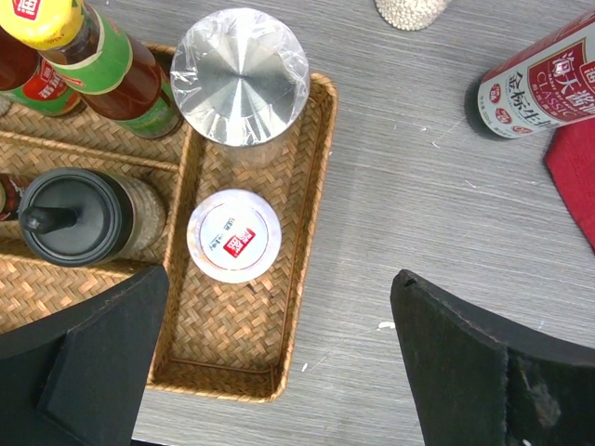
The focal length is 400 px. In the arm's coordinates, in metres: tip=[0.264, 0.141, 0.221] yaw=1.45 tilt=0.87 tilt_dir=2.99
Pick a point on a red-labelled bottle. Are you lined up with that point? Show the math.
Red-labelled bottle: pixel (576, 70)
Where the gripper would land if it went straight down: (271, 254)
Offset right in the image ~ 0.176 m
Offset up in the image ~ 0.109 m
Image right, in the arm's axes = (cos(yaw), sin(yaw)) = (cos(1.45), sin(1.45)) = (0.121, 0.993)
Image up, in the arm's axes = (-sin(yaw), cos(yaw)) = (-0.993, 0.121)
Move = offset right * image right + offset up * image up = 0.176 * (0.121, 0.993) + 0.109 * (-0.993, 0.121) = (-0.087, 0.188) m
New position = tip + move = (0.264, 0.141) + (-0.087, 0.188) = (0.177, 0.329) m
Distance to move = sqrt((-0.087)**2 + 0.188**2) = 0.207 m
Lined up (within 0.02 m)? 0.207 >= 0.02, so no
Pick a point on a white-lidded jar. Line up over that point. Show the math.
White-lidded jar: pixel (234, 235)
Where the gripper would land if it went straight down: (271, 254)
Offset right in the image ~ -0.024 m
Offset up in the image ~ 0.012 m
Image right, in the arm's axes = (cos(yaw), sin(yaw)) = (cos(1.45), sin(1.45)) = (0.121, 0.993)
Image up, in the arm's axes = (-sin(yaw), cos(yaw)) = (-0.993, 0.121)
Move = offset right * image right + offset up * image up = -0.024 * (0.121, 0.993) + 0.012 * (-0.993, 0.121) = (-0.015, -0.022) m
New position = tip + move = (0.264, 0.141) + (-0.015, -0.022) = (0.249, 0.119) m
Distance to move = sqrt((-0.015)**2 + (-0.022)**2) = 0.027 m
Lined up before the move (within 0.02 m)? 0.027 >= 0.02, so no
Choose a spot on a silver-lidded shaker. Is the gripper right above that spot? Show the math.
Silver-lidded shaker: pixel (240, 76)
Where the gripper would land if it went straight down: (271, 254)
Offset right in the image ~ -0.016 m
Offset up in the image ~ 0.092 m
Image right, in the arm's axes = (cos(yaw), sin(yaw)) = (cos(1.45), sin(1.45)) = (0.121, 0.993)
Image up, in the arm's axes = (-sin(yaw), cos(yaw)) = (-0.993, 0.121)
Move = offset right * image right + offset up * image up = -0.016 * (0.121, 0.993) + 0.092 * (-0.993, 0.121) = (-0.093, -0.005) m
New position = tip + move = (0.264, 0.141) + (-0.093, -0.005) = (0.171, 0.136) m
Distance to move = sqrt((-0.093)**2 + (-0.005)**2) = 0.093 m
Lined up (within 0.02 m)? 0.093 >= 0.02, so no
